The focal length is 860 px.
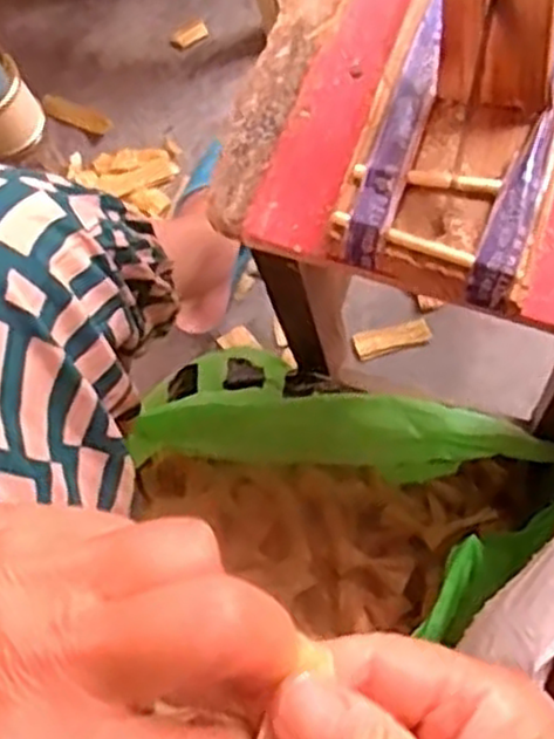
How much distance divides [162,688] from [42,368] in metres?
0.247

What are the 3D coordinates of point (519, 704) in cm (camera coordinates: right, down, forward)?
(6.4, 8.7, 22.7)

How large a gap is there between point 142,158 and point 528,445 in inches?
21.34

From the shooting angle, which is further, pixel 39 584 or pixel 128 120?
pixel 128 120

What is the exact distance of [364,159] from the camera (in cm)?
36.4

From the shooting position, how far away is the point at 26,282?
0.411 meters

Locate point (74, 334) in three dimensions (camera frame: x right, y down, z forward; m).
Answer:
(-0.099, -0.018, 0.438)

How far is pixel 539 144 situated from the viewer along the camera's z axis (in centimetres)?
35.2

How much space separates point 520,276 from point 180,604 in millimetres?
206

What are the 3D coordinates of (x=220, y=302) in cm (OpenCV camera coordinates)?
(-5.1, -6.3, 81.0)

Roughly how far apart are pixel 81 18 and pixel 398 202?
769 millimetres

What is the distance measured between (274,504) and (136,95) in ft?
1.749

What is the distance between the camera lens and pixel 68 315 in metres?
0.432

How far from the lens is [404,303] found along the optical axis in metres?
0.822

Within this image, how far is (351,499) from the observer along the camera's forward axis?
62.5 centimetres

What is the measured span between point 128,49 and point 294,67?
0.599 metres

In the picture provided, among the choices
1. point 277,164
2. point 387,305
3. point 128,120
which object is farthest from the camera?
point 128,120

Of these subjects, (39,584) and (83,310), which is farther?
(83,310)

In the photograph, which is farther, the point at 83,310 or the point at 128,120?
the point at 128,120

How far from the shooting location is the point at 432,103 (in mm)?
369

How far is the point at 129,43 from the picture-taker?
964 millimetres

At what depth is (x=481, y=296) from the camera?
0.347m

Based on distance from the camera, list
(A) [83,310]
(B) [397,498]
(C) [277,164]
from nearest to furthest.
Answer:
(C) [277,164] < (A) [83,310] < (B) [397,498]
